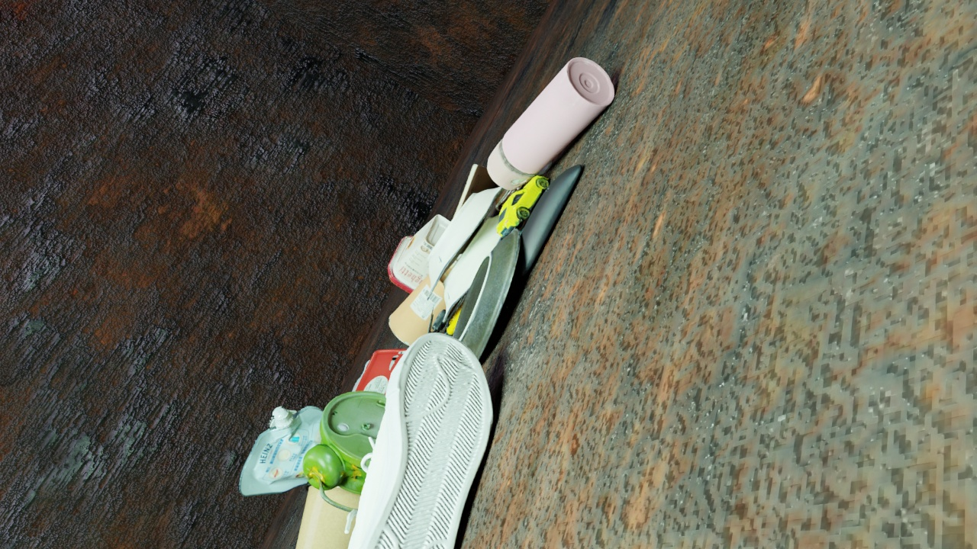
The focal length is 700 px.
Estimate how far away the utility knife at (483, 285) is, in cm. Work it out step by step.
Edge pixels: (521, 233), (455, 338)
True size parallel to the image plane ≈ 16.2 cm
Apparent size = √((521 - 455)² + (338 - 233)²) = 124 px
Depth = focal length × true size / apparent size = 700 × 16.2 / 124 = 91.5 cm
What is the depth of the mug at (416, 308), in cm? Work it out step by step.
Edge pixels: (443, 281), (394, 335)
True size parallel to the image plane ≈ 11.4 cm
Apparent size = √((443 - 394)² + (335 - 281)²) = 73 px
Depth = focal length × true size / apparent size = 700 × 11.4 / 73 = 109.3 cm
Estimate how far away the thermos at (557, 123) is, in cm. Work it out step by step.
Edge pixels: (602, 68), (491, 180)
True size parallel to the image plane ≈ 19.1 cm
Apparent size = √((602 - 491)² + (180 - 68)²) = 158 px
Depth = focal length × true size / apparent size = 700 × 19.1 / 158 = 84.6 cm
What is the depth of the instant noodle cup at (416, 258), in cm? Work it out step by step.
Edge pixels: (438, 214), (400, 288)
True size parallel to the image plane ≈ 14.7 cm
Apparent size = √((438 - 400)² + (288 - 214)²) = 83 px
Depth = focal length × true size / apparent size = 700 × 14.7 / 83 = 124.0 cm
